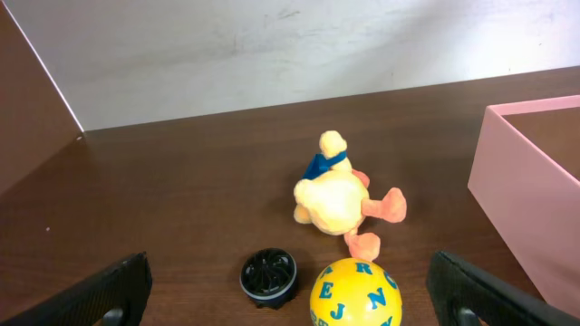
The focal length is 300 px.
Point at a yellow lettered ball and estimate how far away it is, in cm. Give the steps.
Pixel: (355, 295)
Opposite edges: (312, 292), (399, 292)
Apparent span = 399 − 312 = 87 px
Physical span ≈ 6.4 cm
Distance = focal length × physical span ÷ apparent span = 300 × 6.4 ÷ 87 = 22.1 cm
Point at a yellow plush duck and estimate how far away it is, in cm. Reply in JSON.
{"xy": [335, 205], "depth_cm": 28.5}
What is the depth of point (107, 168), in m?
0.520
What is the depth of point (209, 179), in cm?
43.9
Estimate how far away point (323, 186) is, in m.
0.293
